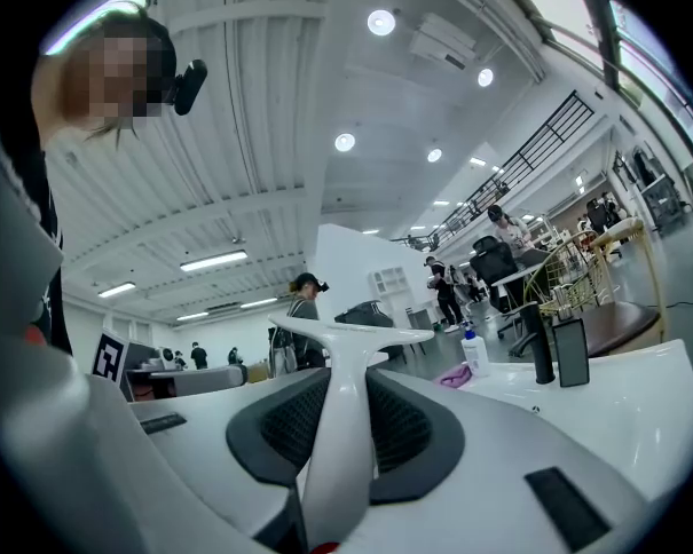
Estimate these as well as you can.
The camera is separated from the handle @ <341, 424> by 2.9 inches.
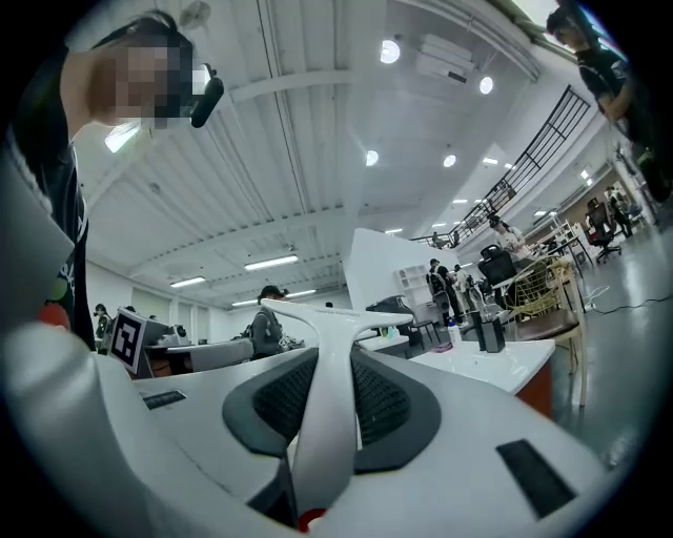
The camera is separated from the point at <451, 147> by 162.9 inches.
